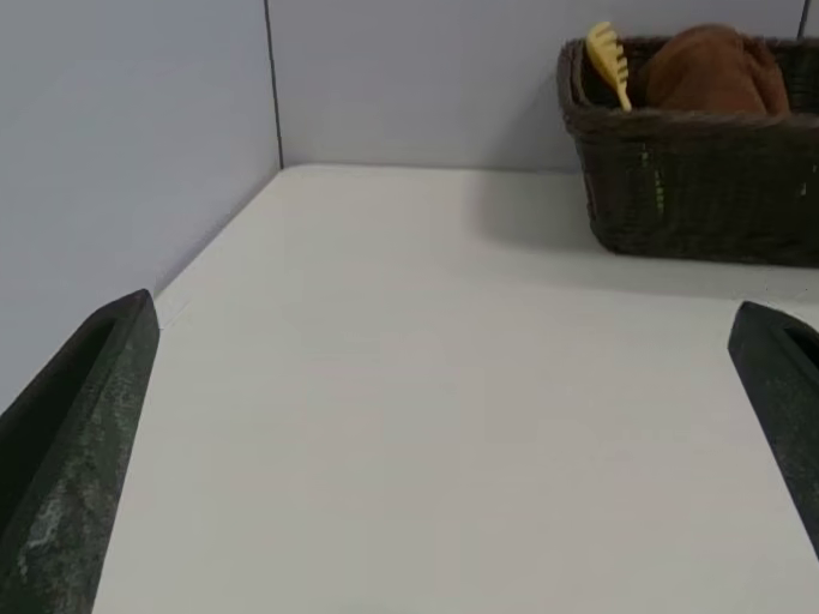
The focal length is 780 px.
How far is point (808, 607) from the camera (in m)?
0.26
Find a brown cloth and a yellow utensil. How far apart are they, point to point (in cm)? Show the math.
Brown cloth: pixel (711, 72), depth ~ 49.1 cm
Yellow utensil: pixel (604, 52), depth ~ 54.0 cm
Difference in the image plane ~ 6.2 cm
Depth difference = 54.0 - 49.1 = 4.9 cm
Straight-line distance = sqrt(difference in the image plane**2 + depth difference**2) = sqrt(6.2**2 + 4.9**2) = 7.9 cm
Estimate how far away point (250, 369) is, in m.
0.40
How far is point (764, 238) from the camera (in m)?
0.46
